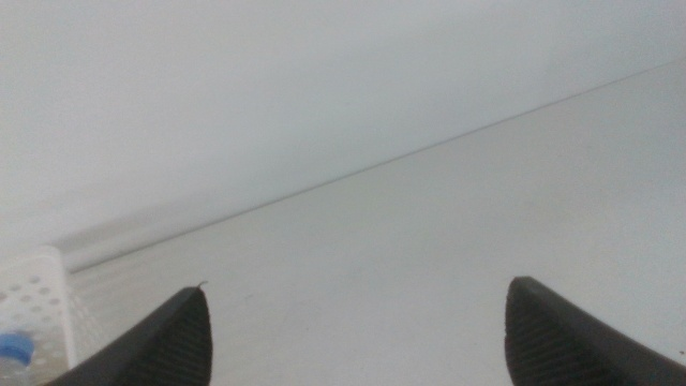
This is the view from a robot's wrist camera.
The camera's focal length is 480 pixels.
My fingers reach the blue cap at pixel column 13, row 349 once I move 29.1 cm to the left, 21.1 cm down and 24.6 cm forward.
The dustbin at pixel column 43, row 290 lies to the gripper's left.
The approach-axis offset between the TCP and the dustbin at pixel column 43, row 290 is 25.2 cm.
